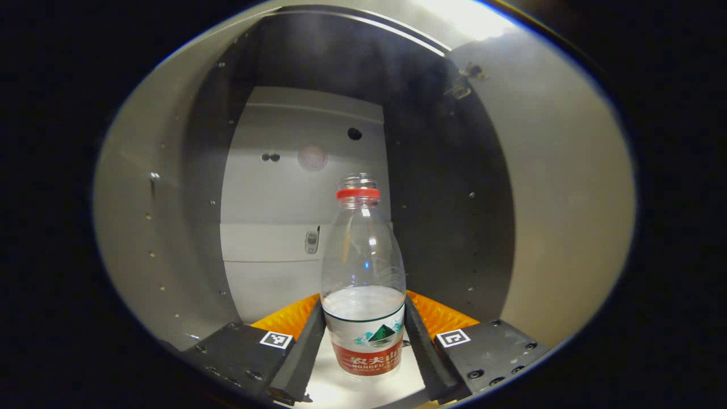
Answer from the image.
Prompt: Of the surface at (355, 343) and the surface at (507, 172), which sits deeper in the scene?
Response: surface at (507, 172)

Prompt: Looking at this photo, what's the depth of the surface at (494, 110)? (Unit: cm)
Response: 16.3

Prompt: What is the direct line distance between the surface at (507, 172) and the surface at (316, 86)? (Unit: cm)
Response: 44.3

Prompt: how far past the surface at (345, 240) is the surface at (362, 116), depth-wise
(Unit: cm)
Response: 30.1

